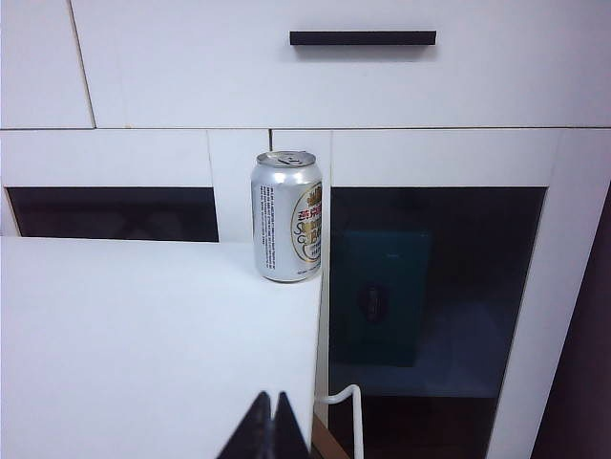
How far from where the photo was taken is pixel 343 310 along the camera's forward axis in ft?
2.053

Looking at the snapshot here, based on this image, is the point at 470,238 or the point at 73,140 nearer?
the point at 73,140

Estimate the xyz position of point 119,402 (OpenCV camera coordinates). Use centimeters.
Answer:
(-12.2, 11.0, 27.8)

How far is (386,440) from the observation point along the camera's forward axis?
735 millimetres

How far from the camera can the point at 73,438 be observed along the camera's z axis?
9.93 inches

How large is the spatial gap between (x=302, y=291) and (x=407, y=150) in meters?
0.215

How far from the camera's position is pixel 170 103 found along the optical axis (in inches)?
19.08

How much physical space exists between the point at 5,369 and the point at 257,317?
18.0 cm

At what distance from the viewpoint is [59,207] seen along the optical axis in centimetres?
54.2

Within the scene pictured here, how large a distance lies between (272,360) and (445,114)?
32.9 centimetres

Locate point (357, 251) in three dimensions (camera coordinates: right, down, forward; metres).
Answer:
(0.062, 0.031, 0.578)

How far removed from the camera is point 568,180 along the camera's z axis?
1.663ft

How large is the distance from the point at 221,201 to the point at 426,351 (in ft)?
1.227

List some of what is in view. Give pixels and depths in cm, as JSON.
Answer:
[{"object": "worktop", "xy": [144, 345], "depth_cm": 32.8}]

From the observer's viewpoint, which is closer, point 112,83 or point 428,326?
point 112,83

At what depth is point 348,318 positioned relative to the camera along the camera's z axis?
63.3 cm

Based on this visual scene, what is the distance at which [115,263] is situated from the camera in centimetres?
44.6

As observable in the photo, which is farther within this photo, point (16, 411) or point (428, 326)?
point (428, 326)
